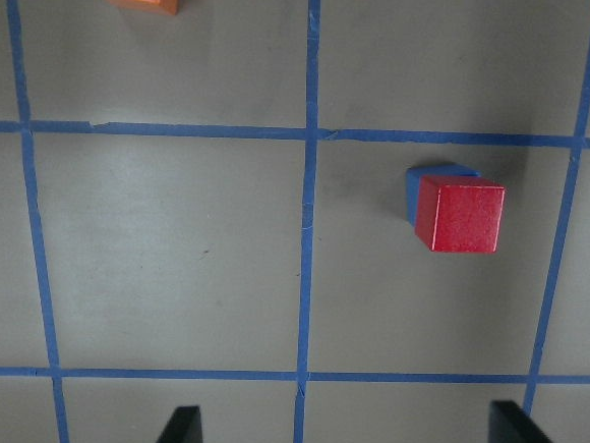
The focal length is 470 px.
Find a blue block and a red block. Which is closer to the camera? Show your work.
Blue block: at (451, 169), depth ≈ 39.7 cm
Red block: at (460, 207), depth ≈ 34.1 cm
Depths: 34.1 < 39.7
Closer to the camera: red block
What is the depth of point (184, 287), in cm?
45.0
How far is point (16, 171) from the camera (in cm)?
41.6
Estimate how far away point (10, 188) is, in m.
0.420
